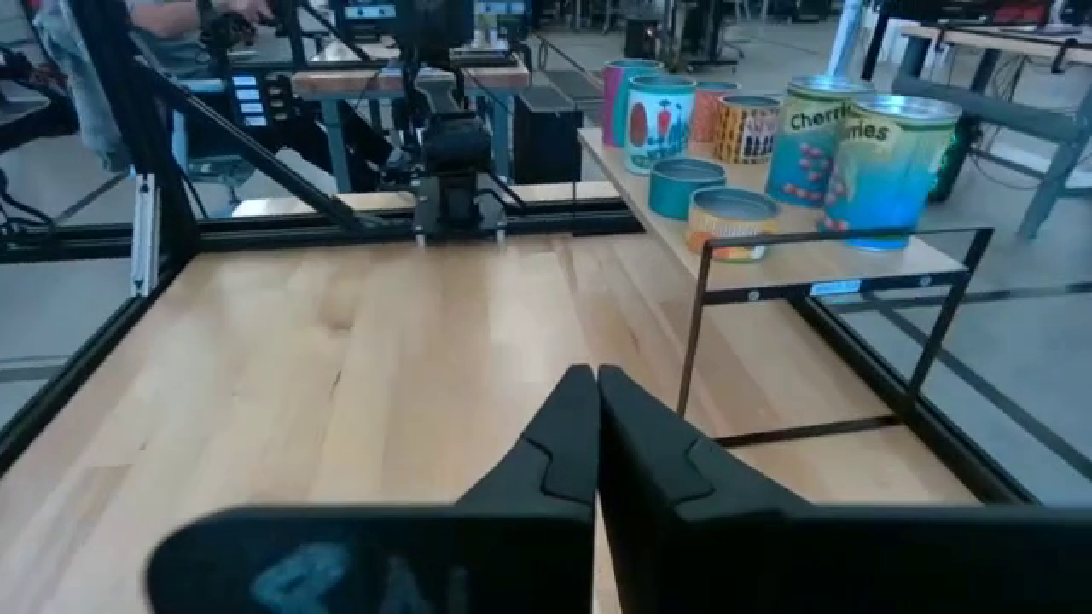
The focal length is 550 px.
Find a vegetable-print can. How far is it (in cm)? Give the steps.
Location: (661, 92)
Endpoints: (626, 121), (689, 128)
Size in the image = √((689 - 626)² + (128 - 121)²) = 63 px
Physical size ≈ 6.0 cm
Distance = focal length × physical size / size in the image = 550 × 6.0 / 63 = 52.4 cm
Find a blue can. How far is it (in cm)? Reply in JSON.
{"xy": [679, 173], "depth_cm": 46.3}
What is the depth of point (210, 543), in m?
0.033
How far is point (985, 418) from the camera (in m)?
1.696
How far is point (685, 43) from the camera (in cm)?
548.7
